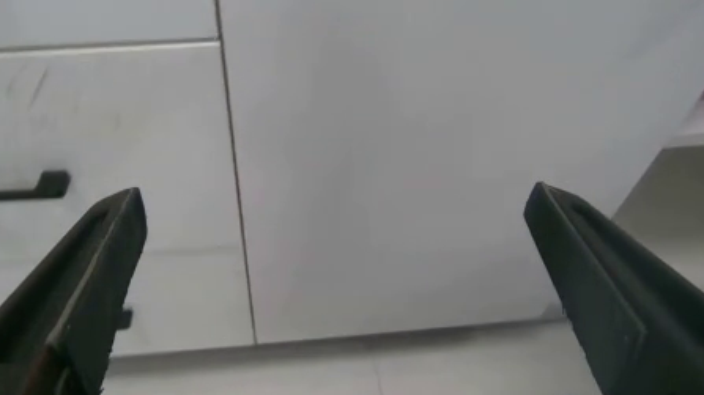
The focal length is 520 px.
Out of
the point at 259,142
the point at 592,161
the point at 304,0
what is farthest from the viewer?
the point at 592,161

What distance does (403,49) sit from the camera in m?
0.374

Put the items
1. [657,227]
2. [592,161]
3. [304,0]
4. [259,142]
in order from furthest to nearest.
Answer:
[657,227] > [592,161] > [259,142] > [304,0]

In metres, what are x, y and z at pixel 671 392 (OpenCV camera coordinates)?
(0.050, 0.031, 0.084)

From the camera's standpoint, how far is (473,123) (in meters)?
0.439

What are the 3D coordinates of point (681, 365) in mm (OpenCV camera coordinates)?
(50, 26, 82)

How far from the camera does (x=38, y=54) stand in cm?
31.8

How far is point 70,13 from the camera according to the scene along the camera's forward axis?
30.5cm

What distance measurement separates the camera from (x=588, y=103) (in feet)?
1.473

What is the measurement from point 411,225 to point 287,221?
0.128 meters

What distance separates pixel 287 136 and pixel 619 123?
293mm

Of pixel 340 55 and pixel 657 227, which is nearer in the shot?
pixel 340 55

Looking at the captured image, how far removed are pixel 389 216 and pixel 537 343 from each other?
462mm

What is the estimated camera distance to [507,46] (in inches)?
15.35

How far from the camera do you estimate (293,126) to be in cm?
40.3

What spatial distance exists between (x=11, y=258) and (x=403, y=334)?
55.8 cm

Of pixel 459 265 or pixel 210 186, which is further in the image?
pixel 459 265

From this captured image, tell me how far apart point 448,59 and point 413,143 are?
0.264 ft

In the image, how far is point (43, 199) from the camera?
0.379m

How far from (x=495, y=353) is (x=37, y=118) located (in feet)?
2.310

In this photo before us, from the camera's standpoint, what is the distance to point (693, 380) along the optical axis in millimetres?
80

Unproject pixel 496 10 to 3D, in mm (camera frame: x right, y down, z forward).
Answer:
(96, -126, 366)

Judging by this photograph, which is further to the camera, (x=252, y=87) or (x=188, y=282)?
(x=188, y=282)
